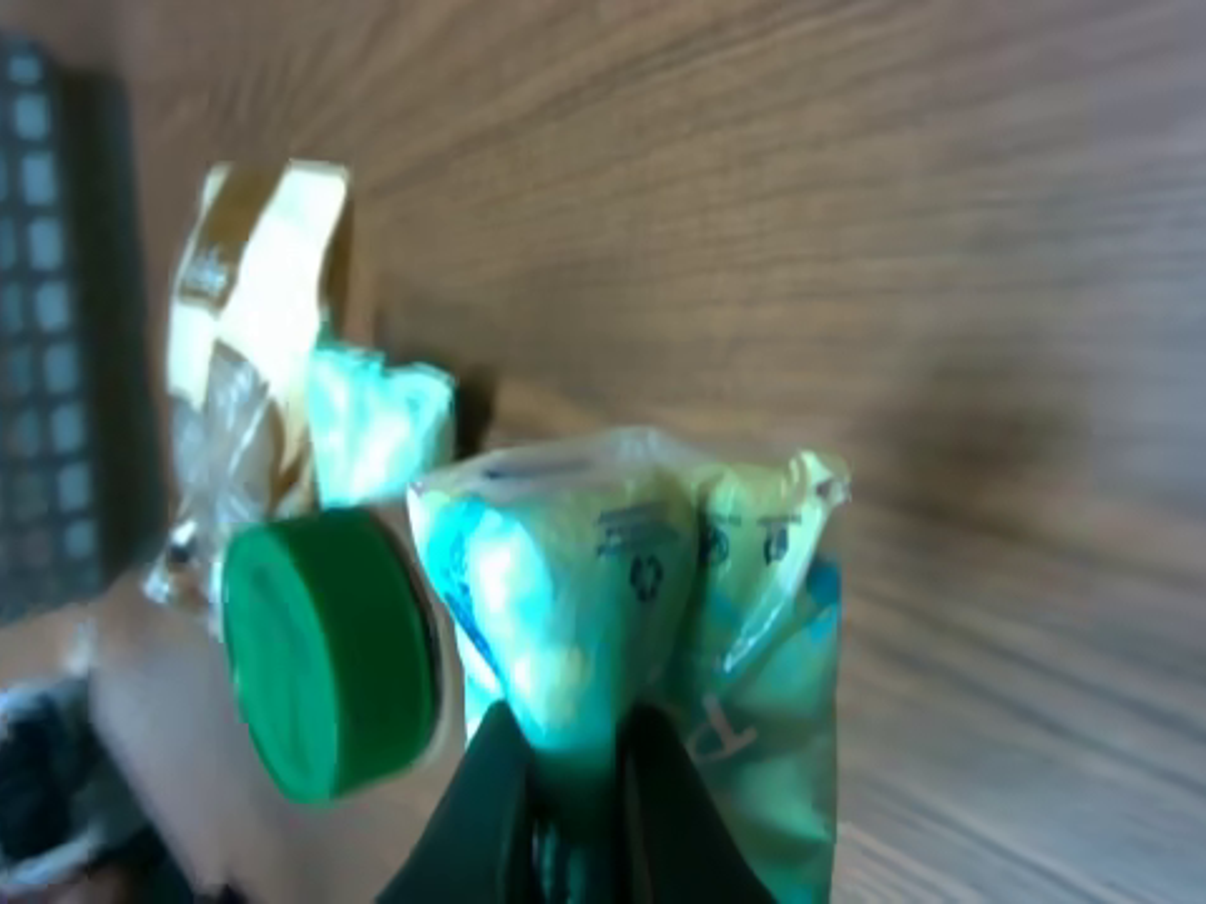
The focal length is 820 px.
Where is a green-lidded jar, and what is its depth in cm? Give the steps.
Position in the image: (335, 654)
Opposite edges: (308, 514), (362, 785)
Apparent size = √((362 − 308)² + (785 − 514)²) = 276 px
Actual size ≈ 5.8 cm
Distance = focal length × actual size / apparent size = 820 × 5.8 / 276 = 17.2 cm
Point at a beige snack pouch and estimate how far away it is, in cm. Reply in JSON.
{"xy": [249, 274], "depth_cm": 31.4}
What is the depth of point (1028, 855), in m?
0.145
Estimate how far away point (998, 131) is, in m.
0.135
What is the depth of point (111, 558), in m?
0.515
